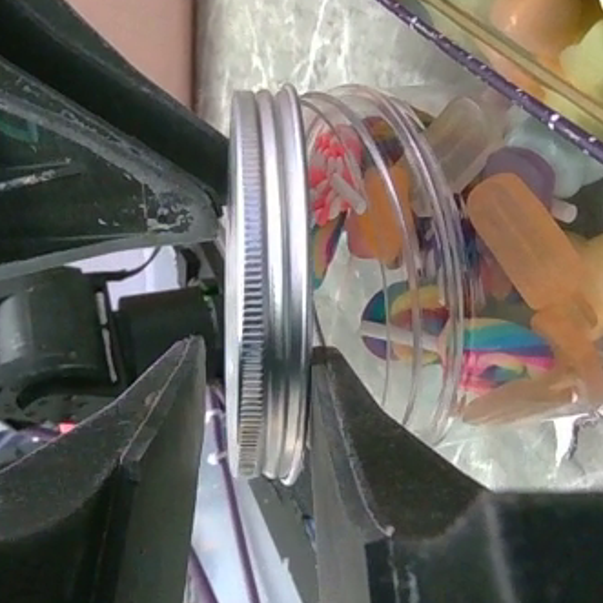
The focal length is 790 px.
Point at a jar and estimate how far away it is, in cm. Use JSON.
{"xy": [429, 235], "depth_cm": 15.5}
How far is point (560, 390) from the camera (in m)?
0.17
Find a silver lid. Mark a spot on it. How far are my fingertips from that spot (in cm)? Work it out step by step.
Where the fingertips would meet: pixel (255, 360), depth ≈ 14.9 cm
Silver lid: pixel (268, 181), depth ≈ 13.4 cm
Forward = object depth - fingertip depth = 13.4 - 14.9 = -1.5 cm
Right of the fingertips ≈ 0.3 cm
Down from the fingertips ≈ -3.2 cm
Total distance = √(forward² + right² + down²) = √((-1.5)² + 0.3² + (-3.2)²) = 3.5 cm
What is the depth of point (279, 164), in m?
0.14
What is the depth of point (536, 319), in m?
0.16
